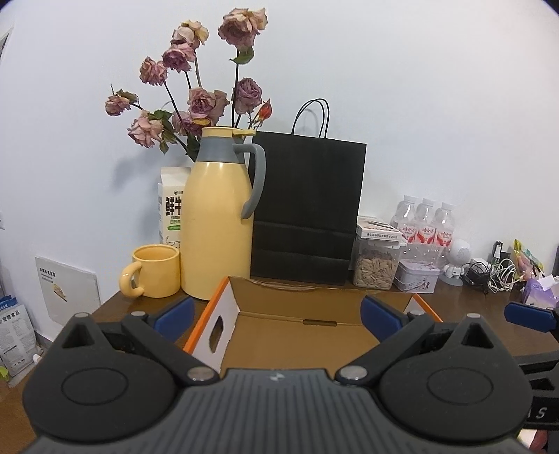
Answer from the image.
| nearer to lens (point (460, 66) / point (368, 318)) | Point (368, 318) |
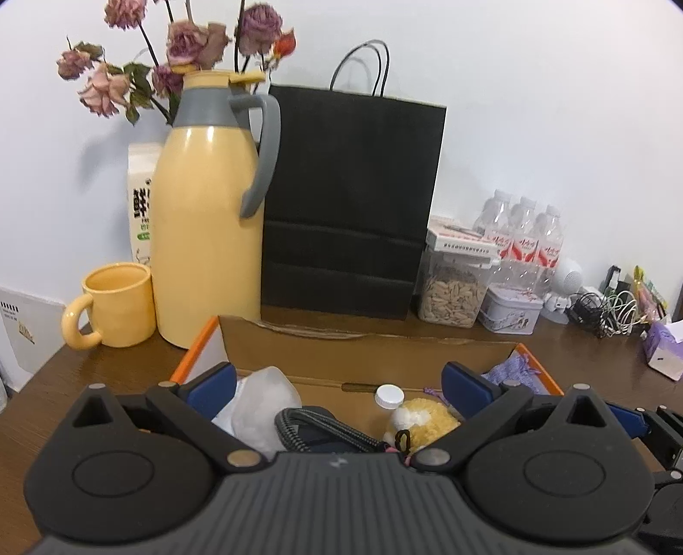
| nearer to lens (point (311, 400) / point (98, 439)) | Point (98, 439) |
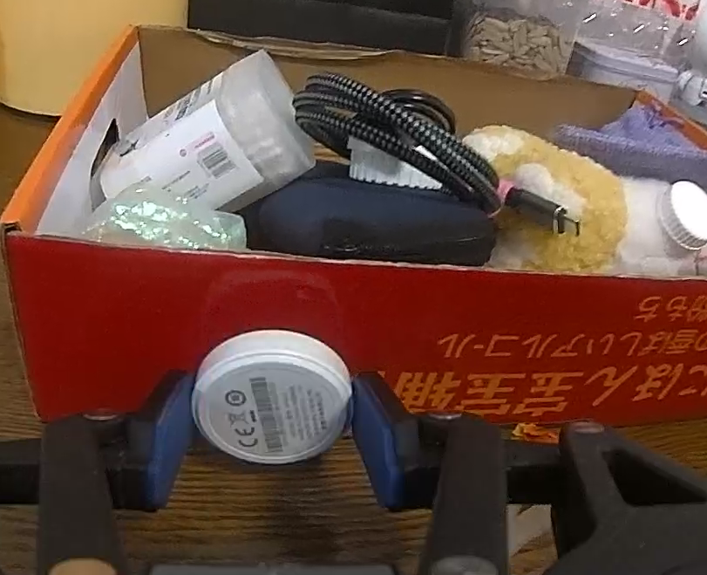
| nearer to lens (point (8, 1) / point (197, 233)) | Point (197, 233) |
